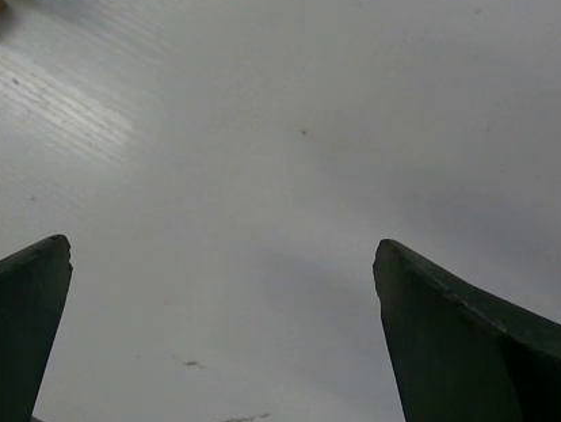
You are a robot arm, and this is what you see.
Input: Is the point at <479, 380> at a shallower depth than the point at <183, 250>? Reply YES or NO.
Output: YES
Input: Estimate the true distance between the point at <183, 250> and the point at <479, 380>. Answer in centimeters. Don't use digits.
Output: twenty-four centimetres
Input: How much distance lies between the point at <260, 299> and the point at <423, 189>, point to point, in centimeters? Don't use digits.
Output: eleven centimetres
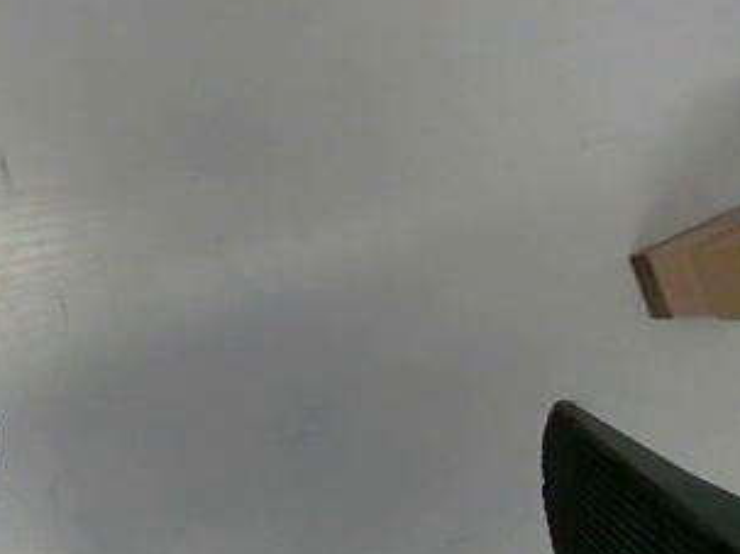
Input: Is the point at <277, 333> at a shallower depth than the point at <577, 479>? Reply YES or NO.
Output: NO
Input: Estimate the true distance between the point at <577, 479> and the point at <294, 86>. Answer in centimeters. Don't use digits.
Output: twenty-eight centimetres
Input: How much distance lies between the point at <269, 506> and the point at <130, 503>, point to point, in centimeters? Don't use digits.
Output: five centimetres
